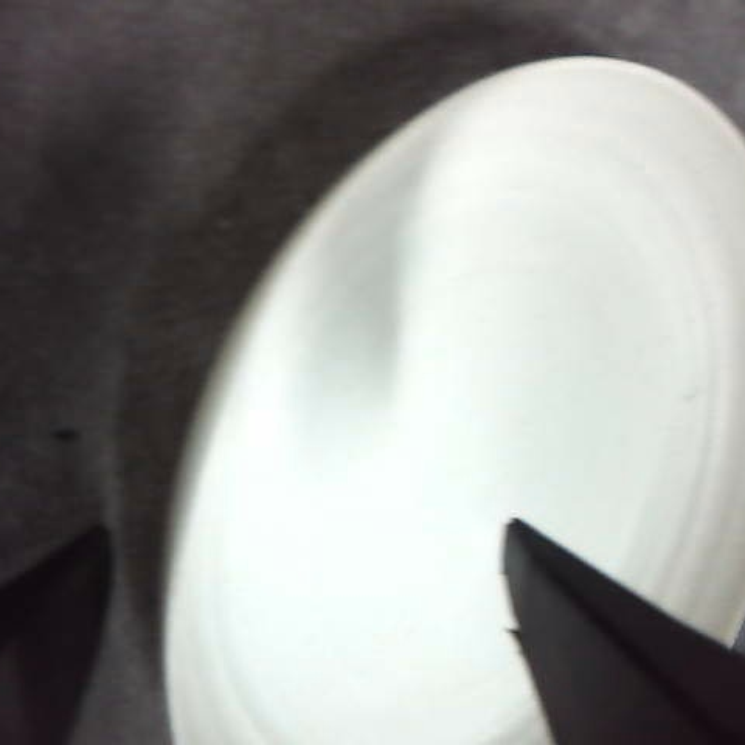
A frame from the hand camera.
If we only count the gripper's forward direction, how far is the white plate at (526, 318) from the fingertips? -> about 71 mm
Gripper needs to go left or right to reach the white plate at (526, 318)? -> right
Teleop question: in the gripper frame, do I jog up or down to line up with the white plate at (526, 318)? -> up
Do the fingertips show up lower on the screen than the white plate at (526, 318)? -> yes
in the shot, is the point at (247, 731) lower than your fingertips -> yes
